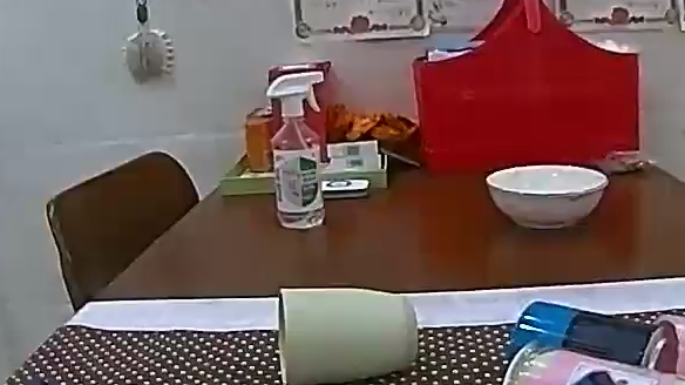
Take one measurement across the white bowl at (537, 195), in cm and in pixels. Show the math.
Physical size ≈ 15.0 cm
Edge pixels: (490, 196), (601, 196)
Size in the image = 601 - 490 = 111 px
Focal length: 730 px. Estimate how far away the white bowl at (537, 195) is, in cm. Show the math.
Depth = focal length × physical size / size in the image = 730 × 15.0 / 111 = 98.6 cm
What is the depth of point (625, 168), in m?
1.200
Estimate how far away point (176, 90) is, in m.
1.541
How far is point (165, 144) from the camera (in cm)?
157.3
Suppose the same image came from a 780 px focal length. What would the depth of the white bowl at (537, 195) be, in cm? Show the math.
Depth = focal length × physical size / size in the image = 780 × 15.0 / 111 = 105.4 cm
